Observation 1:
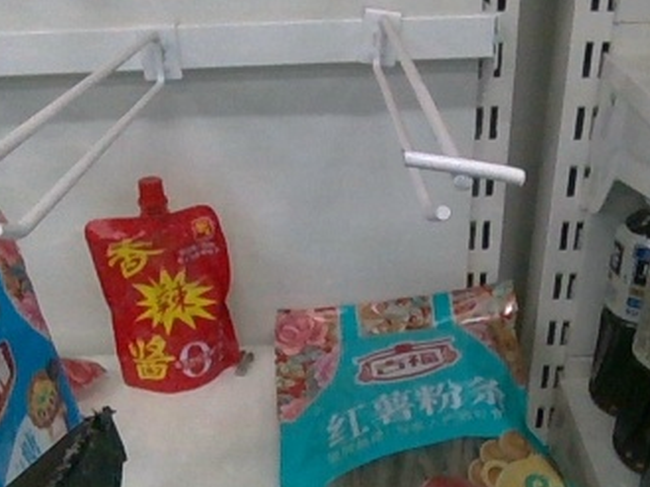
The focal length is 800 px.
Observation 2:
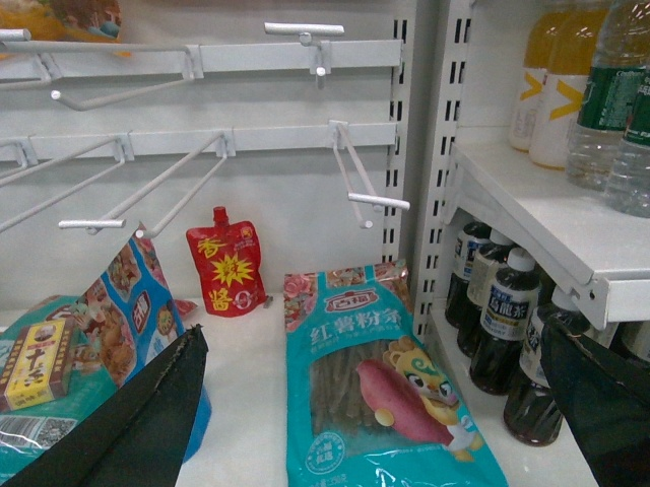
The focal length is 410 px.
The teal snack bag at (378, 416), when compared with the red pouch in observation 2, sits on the right.
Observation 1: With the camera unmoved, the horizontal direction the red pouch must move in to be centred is right.
